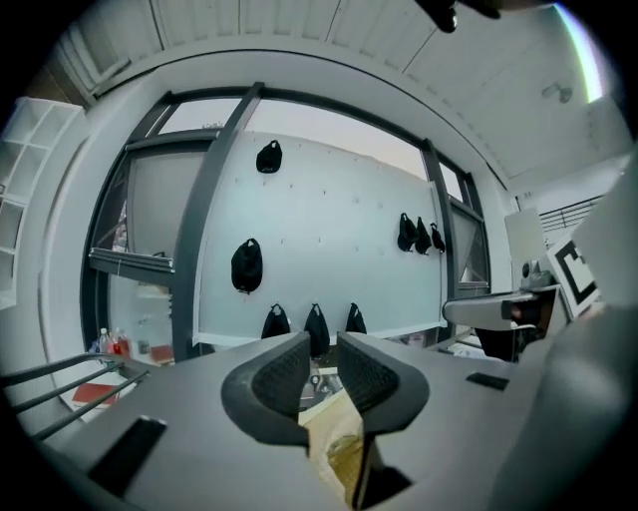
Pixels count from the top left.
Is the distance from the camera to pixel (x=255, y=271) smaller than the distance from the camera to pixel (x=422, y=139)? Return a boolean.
true
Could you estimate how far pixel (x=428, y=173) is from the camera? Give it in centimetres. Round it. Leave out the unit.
117
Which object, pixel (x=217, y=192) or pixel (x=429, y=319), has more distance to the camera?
pixel (x=429, y=319)
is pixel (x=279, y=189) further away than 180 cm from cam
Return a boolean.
false
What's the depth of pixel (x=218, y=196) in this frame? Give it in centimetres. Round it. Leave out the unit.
68
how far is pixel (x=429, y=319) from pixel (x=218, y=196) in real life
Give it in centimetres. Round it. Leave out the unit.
158
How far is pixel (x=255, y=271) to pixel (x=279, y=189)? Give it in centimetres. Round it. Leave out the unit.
46
